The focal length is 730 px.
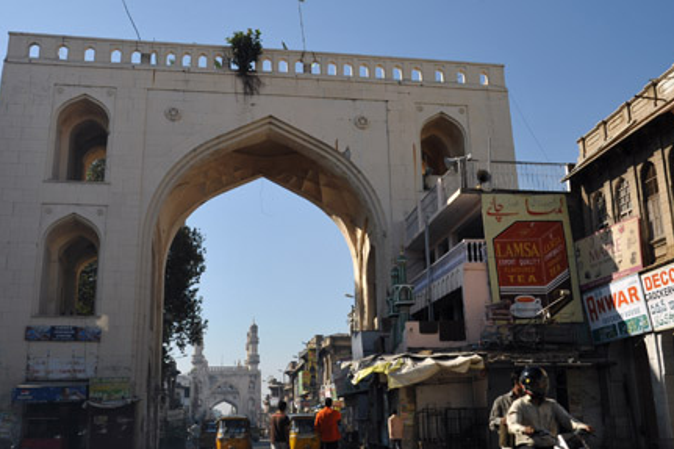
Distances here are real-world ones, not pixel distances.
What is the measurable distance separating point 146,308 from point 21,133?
7.90 metres

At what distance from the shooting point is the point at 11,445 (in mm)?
22516

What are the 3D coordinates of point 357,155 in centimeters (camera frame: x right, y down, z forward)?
(78, -264, 2778)

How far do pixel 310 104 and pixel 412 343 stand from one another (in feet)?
39.7

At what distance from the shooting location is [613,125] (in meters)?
18.7

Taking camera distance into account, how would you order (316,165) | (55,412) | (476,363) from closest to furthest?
(476,363) < (55,412) < (316,165)

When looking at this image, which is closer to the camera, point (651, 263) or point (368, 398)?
point (651, 263)

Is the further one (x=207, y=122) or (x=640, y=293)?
(x=207, y=122)

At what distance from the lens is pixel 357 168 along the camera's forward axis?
27.6 metres

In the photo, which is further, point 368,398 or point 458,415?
point 368,398

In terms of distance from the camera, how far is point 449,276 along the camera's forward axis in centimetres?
2086

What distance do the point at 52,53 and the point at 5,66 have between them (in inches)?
67.5

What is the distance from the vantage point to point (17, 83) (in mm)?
27007

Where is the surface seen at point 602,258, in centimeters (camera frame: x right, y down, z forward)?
(688, 89, 1866)

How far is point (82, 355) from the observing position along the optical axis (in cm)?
2411

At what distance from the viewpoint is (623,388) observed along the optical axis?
59.0 feet

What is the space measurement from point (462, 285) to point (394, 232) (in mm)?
7781

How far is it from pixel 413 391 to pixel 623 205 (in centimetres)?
713

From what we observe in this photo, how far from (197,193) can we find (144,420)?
10.2 m

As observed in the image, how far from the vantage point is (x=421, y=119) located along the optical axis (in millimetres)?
28664

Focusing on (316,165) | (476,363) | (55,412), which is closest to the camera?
(476,363)

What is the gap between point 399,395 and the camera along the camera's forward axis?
1845 centimetres

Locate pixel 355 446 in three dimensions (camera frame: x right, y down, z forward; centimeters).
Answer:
(70, 819, 2694)
